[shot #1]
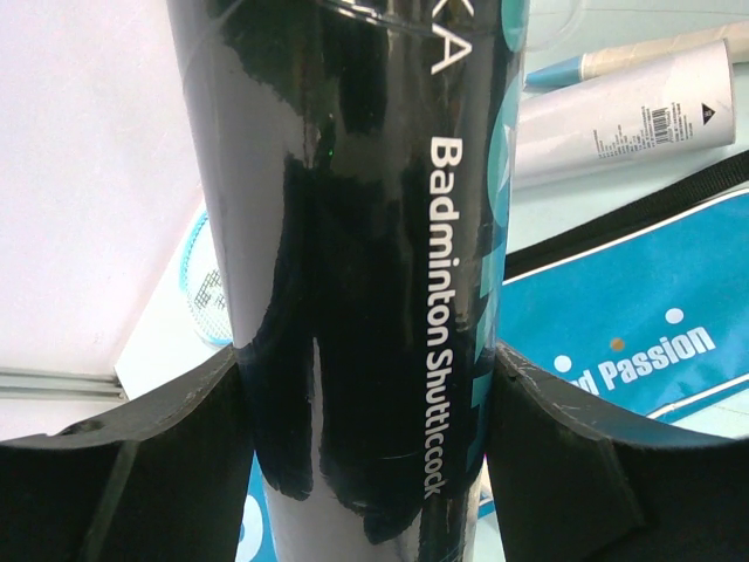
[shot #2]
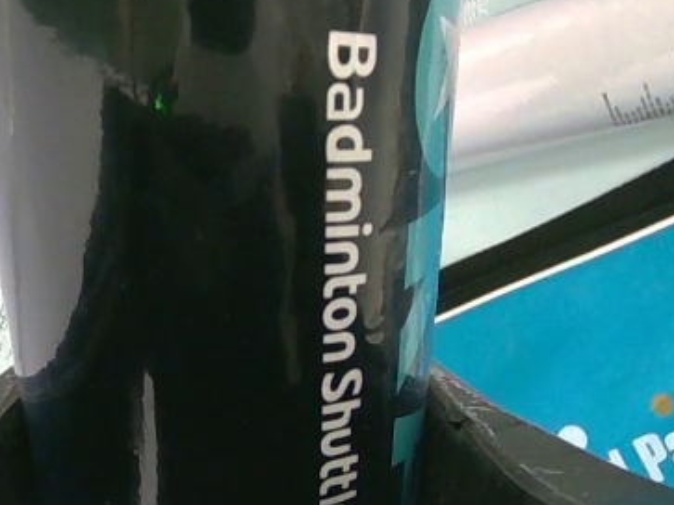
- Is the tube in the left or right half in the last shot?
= left
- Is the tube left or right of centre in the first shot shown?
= right
